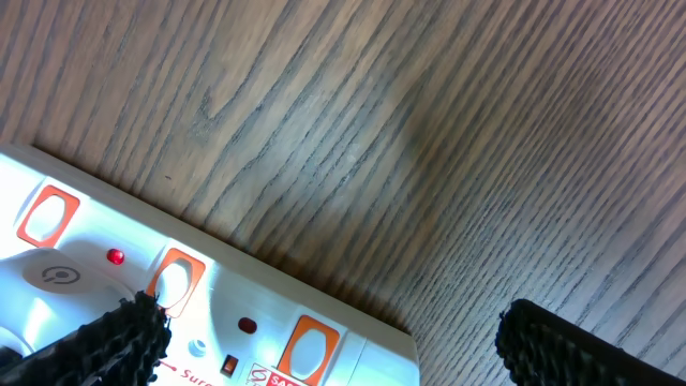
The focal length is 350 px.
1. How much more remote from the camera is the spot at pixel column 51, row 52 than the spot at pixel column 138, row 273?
0.8 inches
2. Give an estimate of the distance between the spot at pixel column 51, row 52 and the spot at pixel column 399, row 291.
6.9 inches
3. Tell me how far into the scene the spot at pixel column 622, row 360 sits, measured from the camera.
2.5 inches
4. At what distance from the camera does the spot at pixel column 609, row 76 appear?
4.7 inches
